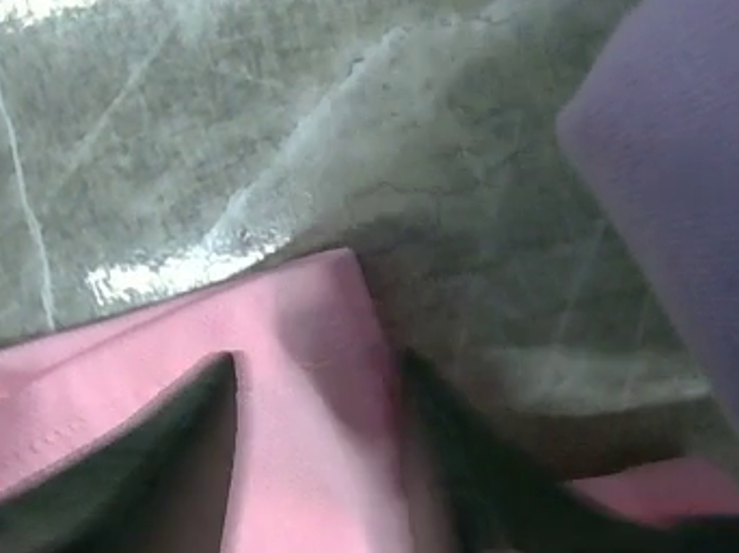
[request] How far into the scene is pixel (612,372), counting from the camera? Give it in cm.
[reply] 15.5
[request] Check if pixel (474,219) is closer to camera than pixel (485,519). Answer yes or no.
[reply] no
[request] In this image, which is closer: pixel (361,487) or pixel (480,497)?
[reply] pixel (480,497)
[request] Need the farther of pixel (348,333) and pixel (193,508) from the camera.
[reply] pixel (348,333)
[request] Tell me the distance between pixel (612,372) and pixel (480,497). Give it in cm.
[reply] 7.8
